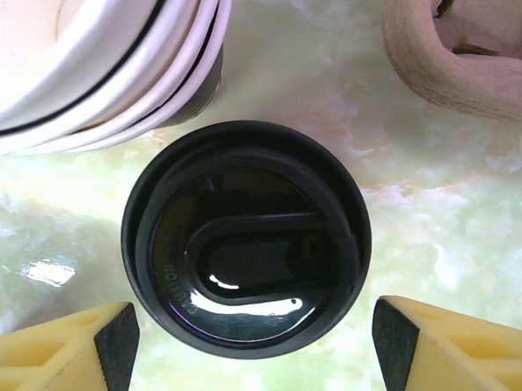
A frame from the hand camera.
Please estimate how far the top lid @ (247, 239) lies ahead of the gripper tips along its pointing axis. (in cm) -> approx. 3.2 cm
